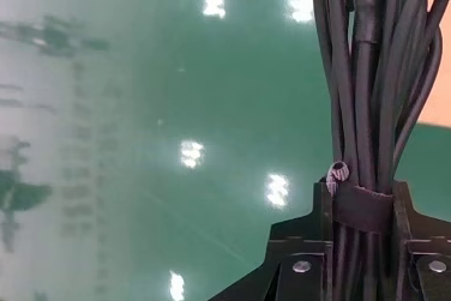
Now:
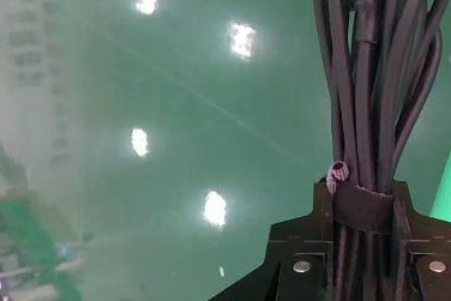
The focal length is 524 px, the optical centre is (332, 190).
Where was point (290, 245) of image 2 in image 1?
on the gripper
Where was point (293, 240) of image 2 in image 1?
on the gripper
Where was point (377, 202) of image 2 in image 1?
on the gripper
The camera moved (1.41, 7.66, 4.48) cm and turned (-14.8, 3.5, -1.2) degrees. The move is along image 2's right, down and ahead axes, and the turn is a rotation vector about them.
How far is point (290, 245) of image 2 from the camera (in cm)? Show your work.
In image 1: it moves with the camera, so can't triangulate
Estimated depth ≈ 13.1 cm
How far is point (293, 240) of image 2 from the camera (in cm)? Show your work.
In image 1: it moves with the camera, so can't triangulate
Estimated depth ≈ 13.3 cm
